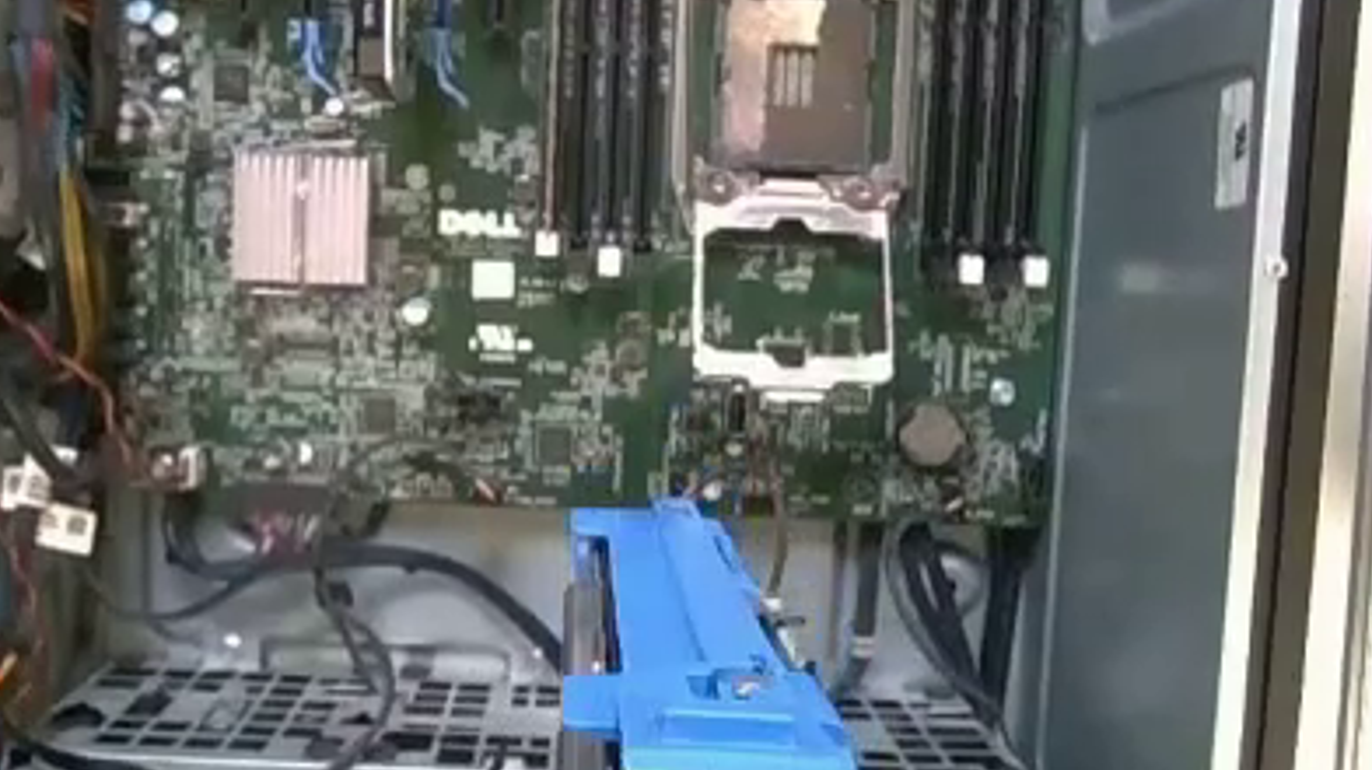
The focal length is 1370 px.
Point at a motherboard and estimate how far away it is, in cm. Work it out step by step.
Position in the image: (603, 82)
Edge pixels: (91, 11), (1070, 54)
Apparent span = √((1070 − 91)² + (54 − 11)²) = 980 px
True span ≈ 31.6 cm
Distance = focal length × true span / apparent span = 1370 × 31.6 / 980 = 44.2 cm
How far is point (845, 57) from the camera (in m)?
0.44
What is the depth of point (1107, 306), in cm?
41.8
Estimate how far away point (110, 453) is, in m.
0.44
